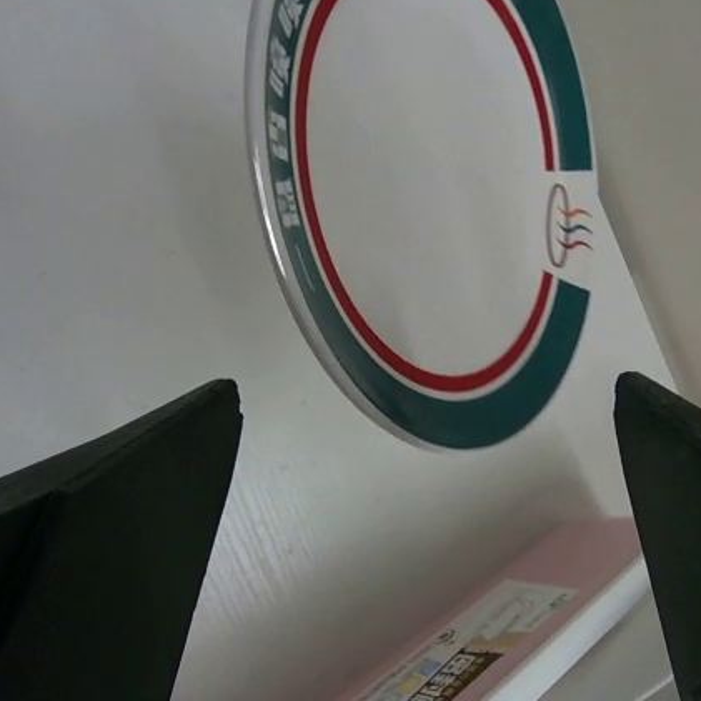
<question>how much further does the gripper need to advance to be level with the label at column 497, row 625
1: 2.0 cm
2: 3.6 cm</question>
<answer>1</answer>
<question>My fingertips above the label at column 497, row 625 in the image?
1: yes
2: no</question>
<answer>1</answer>
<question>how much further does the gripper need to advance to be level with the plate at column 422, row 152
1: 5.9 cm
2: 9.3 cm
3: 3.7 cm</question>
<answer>2</answer>
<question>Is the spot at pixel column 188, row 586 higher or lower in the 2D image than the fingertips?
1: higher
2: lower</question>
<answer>2</answer>
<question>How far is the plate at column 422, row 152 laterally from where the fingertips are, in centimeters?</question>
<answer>0.3 cm to the left</answer>
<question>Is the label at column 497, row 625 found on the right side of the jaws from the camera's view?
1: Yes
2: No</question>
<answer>1</answer>
